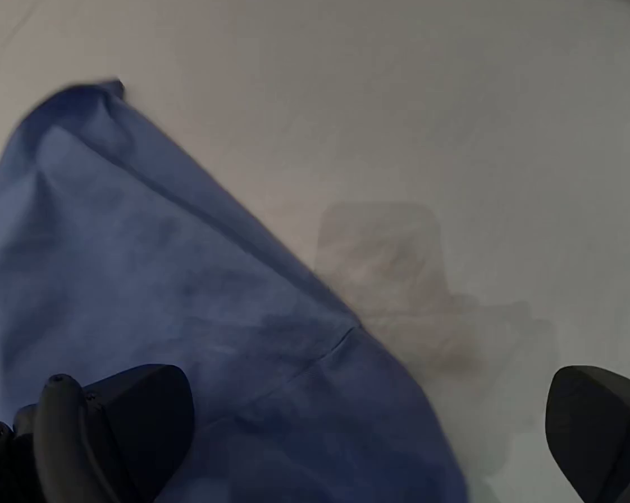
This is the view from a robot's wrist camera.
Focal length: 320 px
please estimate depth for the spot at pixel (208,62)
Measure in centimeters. Roughly 16.7 cm.
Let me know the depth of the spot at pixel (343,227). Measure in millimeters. About 135 mm from the camera.
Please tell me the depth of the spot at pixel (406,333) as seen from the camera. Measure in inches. Looks like 4.8 in.
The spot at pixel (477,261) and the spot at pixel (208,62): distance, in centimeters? approx 18.8 cm
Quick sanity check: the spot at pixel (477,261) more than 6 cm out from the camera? yes
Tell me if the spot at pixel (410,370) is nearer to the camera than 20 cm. yes
